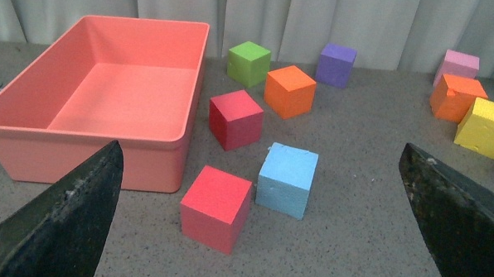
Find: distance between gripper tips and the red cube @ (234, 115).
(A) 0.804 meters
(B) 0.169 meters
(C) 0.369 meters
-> C
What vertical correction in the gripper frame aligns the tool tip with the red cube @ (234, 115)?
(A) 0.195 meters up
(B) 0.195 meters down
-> B
